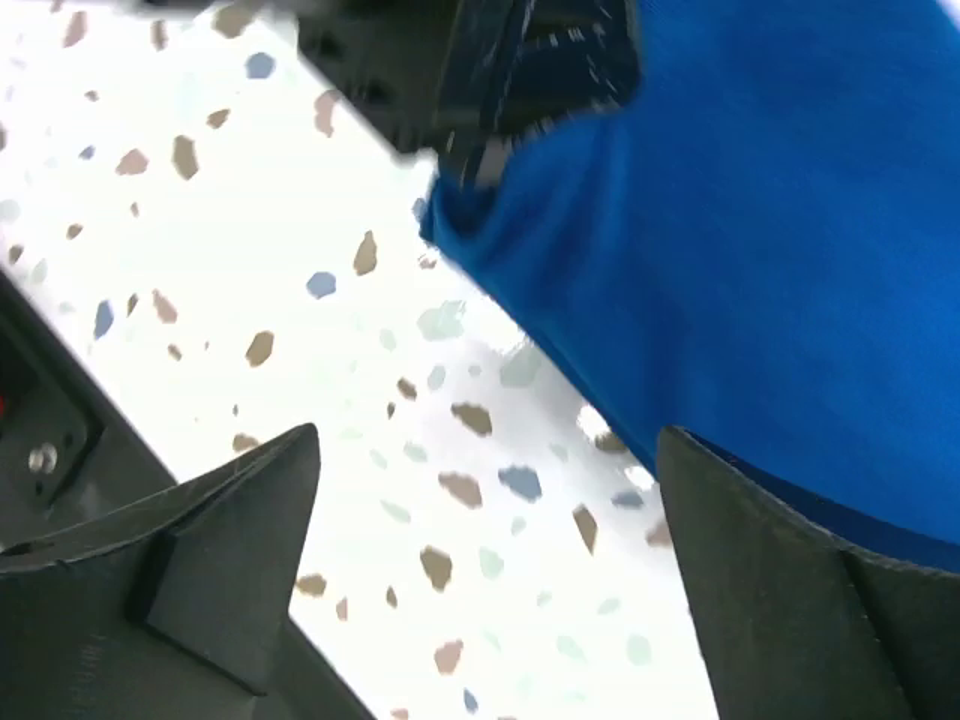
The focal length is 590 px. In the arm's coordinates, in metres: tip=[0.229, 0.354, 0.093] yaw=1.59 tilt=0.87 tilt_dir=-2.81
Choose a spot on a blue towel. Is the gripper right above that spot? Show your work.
Blue towel: at (728, 254)
Going straight down, the gripper lands at: (562, 402)
Error right in the picture ~ 0.058 m
Error up in the picture ~ 0.053 m
Picture right, in the arm's axes = (cos(yaw), sin(yaw)) = (cos(1.59), sin(1.59)) = (-0.019, 1.000)
Picture up, in the arm's axes = (-sin(yaw), cos(yaw)) = (-1.000, -0.019)
Move = error right * picture right + error up * picture up = 0.058 * (-0.019, 1.000) + 0.053 * (-1.000, -0.019) = (-0.054, 0.057) m
Goal = tip + move = (0.229, 0.354) + (-0.054, 0.057) = (0.175, 0.411) m
Distance to move = sqrt((-0.054)**2 + 0.057**2) = 0.079 m
Lined up (within 0.02 m)? 0.079 >= 0.02, so no
